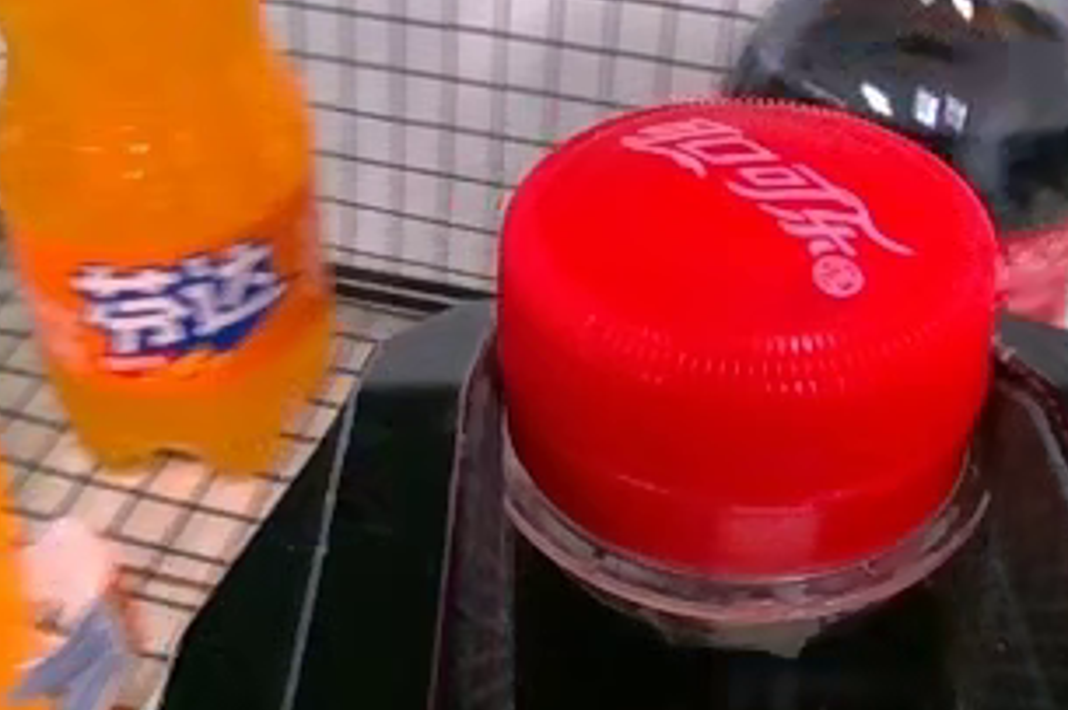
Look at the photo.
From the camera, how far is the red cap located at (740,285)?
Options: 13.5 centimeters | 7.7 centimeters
7.7 centimeters

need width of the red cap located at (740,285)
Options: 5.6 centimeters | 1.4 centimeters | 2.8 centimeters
2.8 centimeters

